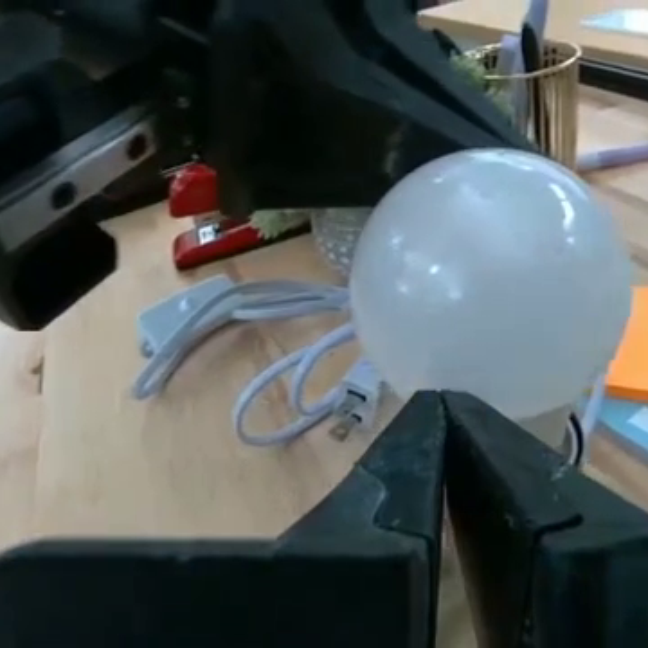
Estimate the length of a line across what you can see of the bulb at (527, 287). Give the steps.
Real span: about 6.2 cm
Edges: (355, 252), (628, 308)
Span in pixels = sqrt((628 - 355)^2 + (308 - 252)^2) = 279 px
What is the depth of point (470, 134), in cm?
14.1
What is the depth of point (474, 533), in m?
0.082
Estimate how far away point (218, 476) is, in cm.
26.3
